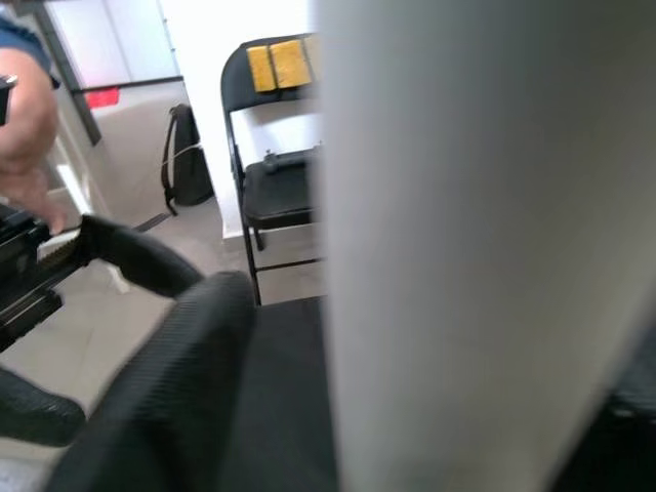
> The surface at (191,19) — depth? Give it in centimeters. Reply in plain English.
Estimated at 102.1 cm.
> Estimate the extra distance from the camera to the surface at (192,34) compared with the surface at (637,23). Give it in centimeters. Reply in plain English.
It's 100.2 cm deeper.
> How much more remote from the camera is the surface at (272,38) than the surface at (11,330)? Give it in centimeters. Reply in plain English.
80.1 cm behind.
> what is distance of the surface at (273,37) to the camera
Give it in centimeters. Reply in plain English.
Around 102.9 cm.
